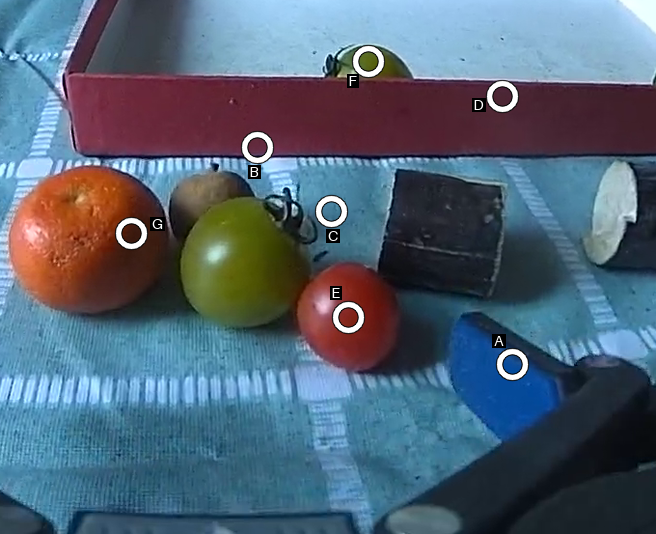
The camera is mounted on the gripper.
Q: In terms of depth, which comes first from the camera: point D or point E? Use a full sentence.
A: Between point D and point E, the one that comes first in depth is point E.
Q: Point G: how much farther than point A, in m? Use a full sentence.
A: The camera's distance to point G is greater than its distance to point A by 0.063m.
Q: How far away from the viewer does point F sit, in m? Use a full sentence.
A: The image puts point F at a depth of 0.254m.
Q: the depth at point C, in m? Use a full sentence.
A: The z-distance from the camera to point C is 0.239m.
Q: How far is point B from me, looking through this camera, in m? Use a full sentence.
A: From the lens, point B is about 0.256m away.
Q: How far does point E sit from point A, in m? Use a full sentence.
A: A straight line from point A to point E would be 0.062m long.
